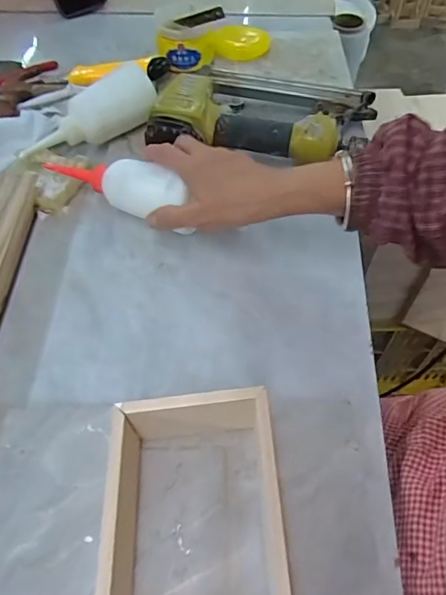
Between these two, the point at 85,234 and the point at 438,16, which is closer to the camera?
the point at 85,234

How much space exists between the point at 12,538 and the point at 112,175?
31.7 centimetres

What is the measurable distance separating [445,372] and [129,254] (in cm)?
86.9

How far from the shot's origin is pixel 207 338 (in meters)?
0.383

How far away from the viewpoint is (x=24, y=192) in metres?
0.444

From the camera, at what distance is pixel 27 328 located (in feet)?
1.303

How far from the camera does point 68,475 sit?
32.0 centimetres

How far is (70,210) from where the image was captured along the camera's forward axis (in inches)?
18.78

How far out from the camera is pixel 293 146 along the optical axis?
0.465 meters

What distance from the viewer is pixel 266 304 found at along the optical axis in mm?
403

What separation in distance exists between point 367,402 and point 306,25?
1.927ft

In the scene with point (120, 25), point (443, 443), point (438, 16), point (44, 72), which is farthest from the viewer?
point (438, 16)

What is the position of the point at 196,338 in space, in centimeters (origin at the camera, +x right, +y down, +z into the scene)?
(-2.3, 3.5, 38.3)

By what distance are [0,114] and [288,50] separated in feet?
1.281

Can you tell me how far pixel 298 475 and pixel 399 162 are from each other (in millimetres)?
229

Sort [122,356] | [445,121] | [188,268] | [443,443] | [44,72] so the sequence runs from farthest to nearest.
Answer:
[445,121] → [44,72] → [188,268] → [122,356] → [443,443]

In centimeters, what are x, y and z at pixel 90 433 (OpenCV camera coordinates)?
(-10.0, 10.2, 33.6)

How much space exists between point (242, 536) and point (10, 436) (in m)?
0.186

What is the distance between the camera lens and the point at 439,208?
0.314 metres

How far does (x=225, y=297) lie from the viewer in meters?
0.401

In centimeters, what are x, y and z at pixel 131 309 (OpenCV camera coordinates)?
(-8.3, 1.1, 40.5)

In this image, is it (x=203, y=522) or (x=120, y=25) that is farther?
(x=120, y=25)

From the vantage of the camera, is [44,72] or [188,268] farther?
[44,72]
